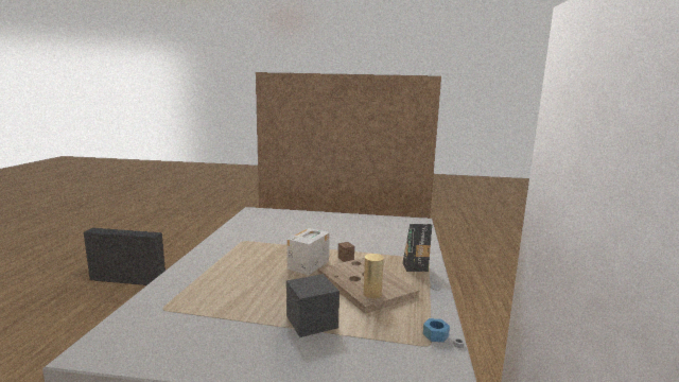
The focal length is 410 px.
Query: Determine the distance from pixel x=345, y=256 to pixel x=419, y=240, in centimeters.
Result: 15.1
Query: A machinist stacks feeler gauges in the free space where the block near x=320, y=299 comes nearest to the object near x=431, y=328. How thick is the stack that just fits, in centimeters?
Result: 12.1
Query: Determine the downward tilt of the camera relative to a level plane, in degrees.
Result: 14
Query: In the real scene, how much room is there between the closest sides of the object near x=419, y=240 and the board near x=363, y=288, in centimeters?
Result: 4.7
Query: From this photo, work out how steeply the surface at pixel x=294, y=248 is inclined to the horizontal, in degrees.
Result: 90
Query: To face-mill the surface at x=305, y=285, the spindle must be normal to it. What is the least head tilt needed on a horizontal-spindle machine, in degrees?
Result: 90
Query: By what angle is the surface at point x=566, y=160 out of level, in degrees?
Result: 90
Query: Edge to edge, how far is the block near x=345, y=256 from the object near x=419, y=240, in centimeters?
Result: 9.7
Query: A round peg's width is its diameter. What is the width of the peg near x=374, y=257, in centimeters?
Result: 3.0
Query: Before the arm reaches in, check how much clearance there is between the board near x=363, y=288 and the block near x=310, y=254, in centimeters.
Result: 1.2
